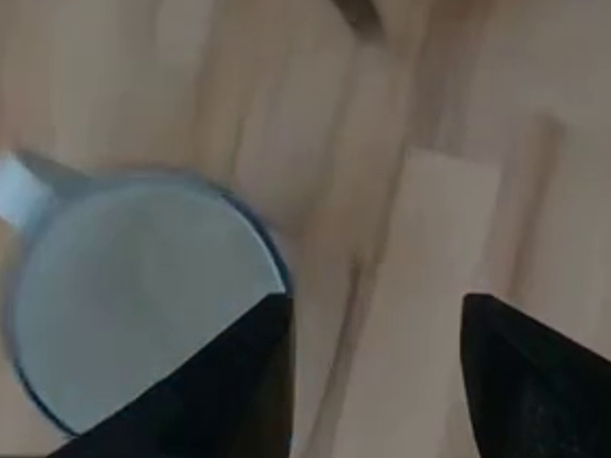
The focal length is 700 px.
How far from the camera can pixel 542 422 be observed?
0.08 meters

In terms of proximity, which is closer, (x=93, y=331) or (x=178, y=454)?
(x=178, y=454)

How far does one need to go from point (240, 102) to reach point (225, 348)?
220mm

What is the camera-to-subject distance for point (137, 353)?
7.56 inches

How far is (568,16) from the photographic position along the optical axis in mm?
283

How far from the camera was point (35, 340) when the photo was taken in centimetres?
19.1

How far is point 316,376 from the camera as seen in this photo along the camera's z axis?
0.30 metres

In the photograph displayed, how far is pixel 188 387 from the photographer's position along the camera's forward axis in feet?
0.24

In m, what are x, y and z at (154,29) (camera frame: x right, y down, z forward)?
(-0.064, -0.084, 0.294)

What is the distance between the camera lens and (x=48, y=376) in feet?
0.62

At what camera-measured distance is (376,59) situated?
290mm

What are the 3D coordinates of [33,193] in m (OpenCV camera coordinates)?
(-0.077, -0.010, 0.200)

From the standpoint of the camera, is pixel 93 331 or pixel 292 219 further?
pixel 292 219

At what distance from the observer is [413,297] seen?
294 millimetres

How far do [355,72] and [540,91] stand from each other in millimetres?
77

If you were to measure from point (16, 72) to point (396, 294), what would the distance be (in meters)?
0.19

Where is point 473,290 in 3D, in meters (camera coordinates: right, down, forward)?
(0.071, 0.026, 0.293)

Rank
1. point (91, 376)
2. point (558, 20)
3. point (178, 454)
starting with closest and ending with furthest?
point (178, 454) → point (91, 376) → point (558, 20)

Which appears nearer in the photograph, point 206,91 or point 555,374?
point 555,374

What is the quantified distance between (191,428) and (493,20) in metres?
0.26

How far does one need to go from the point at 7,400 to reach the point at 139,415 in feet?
0.89

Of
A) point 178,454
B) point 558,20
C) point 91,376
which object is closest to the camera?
point 178,454

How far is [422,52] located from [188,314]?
15.8cm
